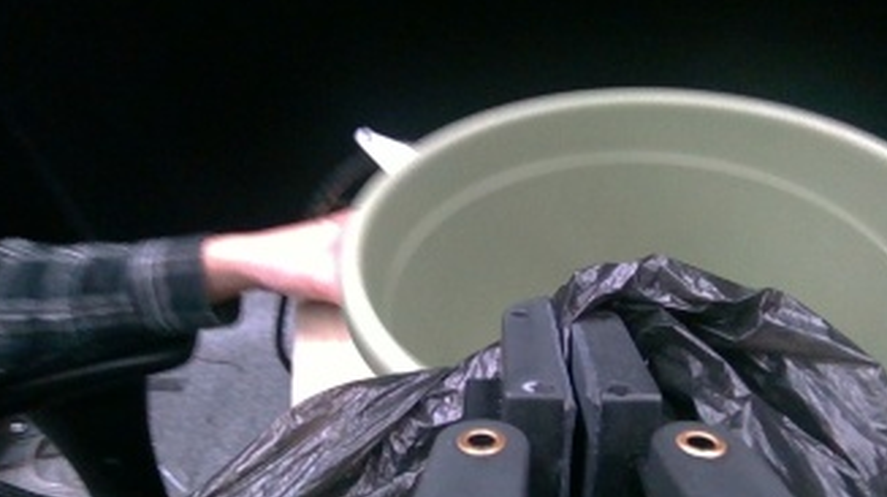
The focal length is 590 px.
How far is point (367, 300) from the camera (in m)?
0.183
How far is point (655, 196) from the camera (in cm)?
30.3
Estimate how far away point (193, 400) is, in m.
1.320
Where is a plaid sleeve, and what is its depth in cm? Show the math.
Location: (33, 308)
Opposite edges: (55, 248), (81, 362)
Apparent size = √((81 − 55)² + (362 − 248)²) = 117 px
True size ≈ 8.8 cm
Depth = focal length × true size ÷ apparent size = 590 × 8.8 ÷ 117 = 44.4 cm
